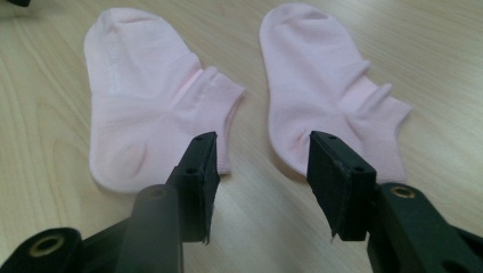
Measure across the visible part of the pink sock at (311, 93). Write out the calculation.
Physical size ≈ 8.3 cm
Edge pixels: (270, 93), (389, 93)
Apparent size = 389 - 270 = 119 px
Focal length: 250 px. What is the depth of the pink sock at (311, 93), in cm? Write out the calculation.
Distance = focal length * physical size / apparent size = 250 * 8.3 / 119 = 17.4 cm
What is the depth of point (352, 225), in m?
0.072
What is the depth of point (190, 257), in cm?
10.9
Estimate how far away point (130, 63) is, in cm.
18.8
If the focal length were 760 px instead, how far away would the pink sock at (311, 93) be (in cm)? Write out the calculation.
Distance = focal length * physical size / apparent size = 760 * 8.3 / 119 = 53.0 cm
